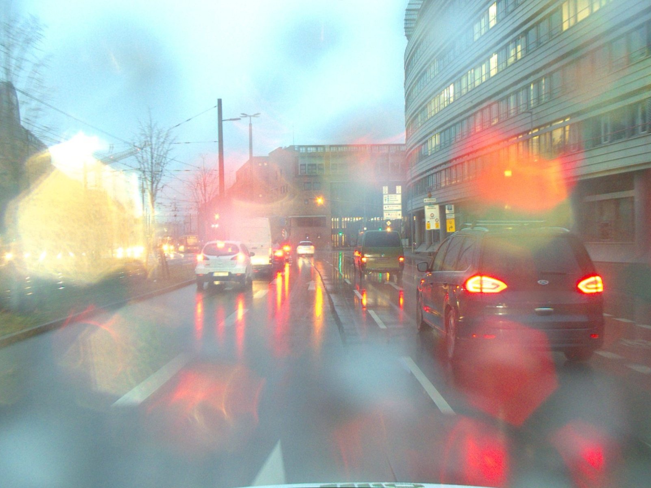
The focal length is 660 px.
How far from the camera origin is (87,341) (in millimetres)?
10178

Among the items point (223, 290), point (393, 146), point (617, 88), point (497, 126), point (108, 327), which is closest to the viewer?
point (108, 327)

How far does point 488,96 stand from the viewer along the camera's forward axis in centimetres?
3656

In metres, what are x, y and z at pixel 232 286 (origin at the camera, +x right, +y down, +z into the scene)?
(-3.03, 1.34, 21.55)

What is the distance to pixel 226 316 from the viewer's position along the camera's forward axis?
866 inches

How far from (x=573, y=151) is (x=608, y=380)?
30242mm

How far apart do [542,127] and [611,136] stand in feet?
11.9

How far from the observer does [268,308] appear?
29164 mm

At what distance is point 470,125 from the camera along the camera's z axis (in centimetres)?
3694

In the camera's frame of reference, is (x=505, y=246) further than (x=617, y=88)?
No

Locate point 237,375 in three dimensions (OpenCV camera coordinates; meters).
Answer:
(-1.03, 1.45, 7.65)

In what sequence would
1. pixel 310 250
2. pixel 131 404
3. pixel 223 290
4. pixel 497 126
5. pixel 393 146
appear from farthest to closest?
1. pixel 393 146
2. pixel 310 250
3. pixel 497 126
4. pixel 223 290
5. pixel 131 404

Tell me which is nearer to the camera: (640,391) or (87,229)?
(640,391)

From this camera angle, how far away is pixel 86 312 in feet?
43.7

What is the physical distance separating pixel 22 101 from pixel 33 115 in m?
0.37

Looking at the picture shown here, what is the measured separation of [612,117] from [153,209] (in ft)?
80.8

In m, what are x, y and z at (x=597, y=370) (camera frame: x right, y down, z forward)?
(3.03, 1.34, 7.27)

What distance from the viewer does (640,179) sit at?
1201 inches

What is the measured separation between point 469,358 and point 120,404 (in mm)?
3845

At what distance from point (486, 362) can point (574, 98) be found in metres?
31.4

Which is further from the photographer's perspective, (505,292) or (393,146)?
(393,146)

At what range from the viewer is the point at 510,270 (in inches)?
292

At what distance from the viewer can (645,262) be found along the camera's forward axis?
2999 centimetres
